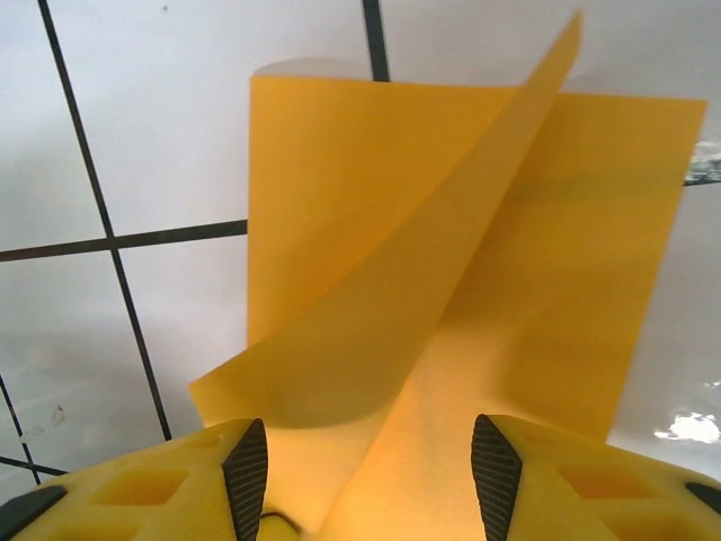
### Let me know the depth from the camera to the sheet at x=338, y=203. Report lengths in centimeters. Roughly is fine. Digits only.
11

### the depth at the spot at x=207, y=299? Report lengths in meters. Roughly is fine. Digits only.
0.13

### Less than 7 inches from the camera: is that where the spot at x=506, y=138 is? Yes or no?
Yes.

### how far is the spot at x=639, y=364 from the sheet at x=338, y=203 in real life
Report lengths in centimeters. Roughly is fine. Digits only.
7

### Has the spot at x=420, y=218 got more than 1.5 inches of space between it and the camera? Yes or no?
Yes.

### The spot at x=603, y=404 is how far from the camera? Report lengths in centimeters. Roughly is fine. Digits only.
9

